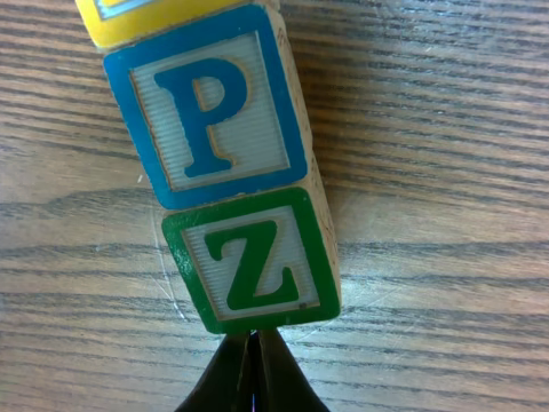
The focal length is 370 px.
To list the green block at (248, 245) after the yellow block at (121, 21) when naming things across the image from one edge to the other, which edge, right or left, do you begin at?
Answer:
left
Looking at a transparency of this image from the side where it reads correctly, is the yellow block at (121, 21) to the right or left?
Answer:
left
